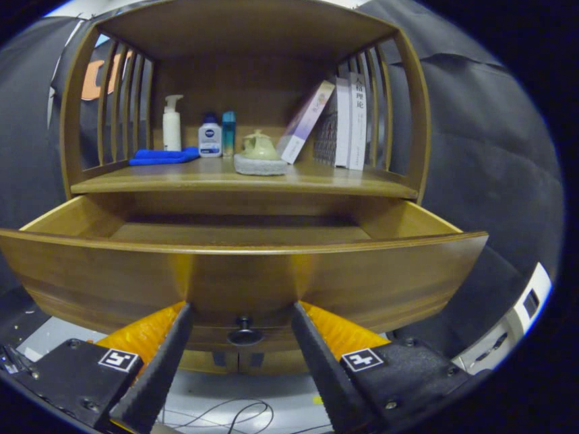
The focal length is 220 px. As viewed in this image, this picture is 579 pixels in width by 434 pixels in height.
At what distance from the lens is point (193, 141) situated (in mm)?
532

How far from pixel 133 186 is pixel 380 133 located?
0.474 meters

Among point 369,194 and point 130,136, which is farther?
point 130,136

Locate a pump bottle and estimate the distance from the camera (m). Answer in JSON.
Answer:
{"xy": [172, 122], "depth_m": 0.431}

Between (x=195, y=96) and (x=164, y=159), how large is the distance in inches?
9.97

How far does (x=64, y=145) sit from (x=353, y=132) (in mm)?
533

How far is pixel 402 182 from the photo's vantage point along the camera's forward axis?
34.7cm

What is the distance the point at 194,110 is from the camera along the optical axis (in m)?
0.494

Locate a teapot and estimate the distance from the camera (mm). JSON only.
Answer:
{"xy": [259, 147], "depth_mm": 300}

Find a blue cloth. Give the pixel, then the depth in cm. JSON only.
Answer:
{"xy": [163, 156], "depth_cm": 40.4}

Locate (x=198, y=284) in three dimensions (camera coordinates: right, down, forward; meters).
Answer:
(-0.054, 0.048, 0.121)

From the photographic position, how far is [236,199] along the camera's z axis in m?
0.445

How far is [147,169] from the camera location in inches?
13.36

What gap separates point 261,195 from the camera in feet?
1.479

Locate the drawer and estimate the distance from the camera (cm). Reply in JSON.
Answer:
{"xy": [237, 269], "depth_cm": 12.1}

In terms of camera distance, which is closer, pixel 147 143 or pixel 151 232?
pixel 151 232

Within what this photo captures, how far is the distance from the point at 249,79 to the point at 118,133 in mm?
376

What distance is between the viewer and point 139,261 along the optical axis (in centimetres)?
10.7

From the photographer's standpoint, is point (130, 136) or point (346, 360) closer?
point (346, 360)

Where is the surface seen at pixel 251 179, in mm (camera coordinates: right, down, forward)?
(-47, -54, 271)

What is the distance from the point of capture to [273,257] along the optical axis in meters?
0.123
